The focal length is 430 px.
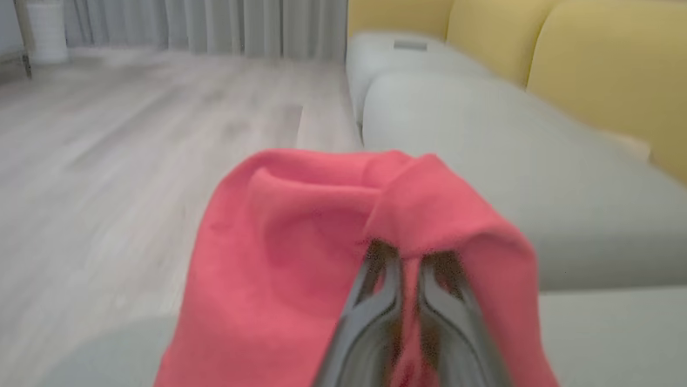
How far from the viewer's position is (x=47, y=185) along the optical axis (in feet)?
4.617

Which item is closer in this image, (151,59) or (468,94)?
(468,94)

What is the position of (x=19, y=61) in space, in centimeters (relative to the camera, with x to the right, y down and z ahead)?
(-195.9, -80.4, 283.8)

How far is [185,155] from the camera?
163.9 centimetres

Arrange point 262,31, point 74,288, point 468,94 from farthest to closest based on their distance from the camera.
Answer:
point 262,31 > point 468,94 > point 74,288

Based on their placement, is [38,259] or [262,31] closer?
[38,259]

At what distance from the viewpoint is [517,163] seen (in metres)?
0.742

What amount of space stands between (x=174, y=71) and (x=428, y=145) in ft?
8.075

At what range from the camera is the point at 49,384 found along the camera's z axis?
0.349 m

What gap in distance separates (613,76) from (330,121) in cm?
129.4

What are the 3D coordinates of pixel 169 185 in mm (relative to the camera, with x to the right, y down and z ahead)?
(-541, -25, 1430)

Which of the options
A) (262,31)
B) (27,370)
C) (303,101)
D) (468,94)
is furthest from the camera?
(262,31)

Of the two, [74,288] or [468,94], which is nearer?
[74,288]

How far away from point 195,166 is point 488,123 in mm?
1050

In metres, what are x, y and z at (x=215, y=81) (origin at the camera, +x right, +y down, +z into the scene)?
(-0.752, -0.669, 2.687)

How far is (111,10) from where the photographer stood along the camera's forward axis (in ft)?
11.158

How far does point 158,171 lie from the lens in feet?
4.991

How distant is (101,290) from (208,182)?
53.0cm

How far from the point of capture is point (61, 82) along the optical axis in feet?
8.183

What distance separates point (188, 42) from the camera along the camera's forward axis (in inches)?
136.86

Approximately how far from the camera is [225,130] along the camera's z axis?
1.898 meters

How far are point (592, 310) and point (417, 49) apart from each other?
1674 mm

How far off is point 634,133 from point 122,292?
1.236 m
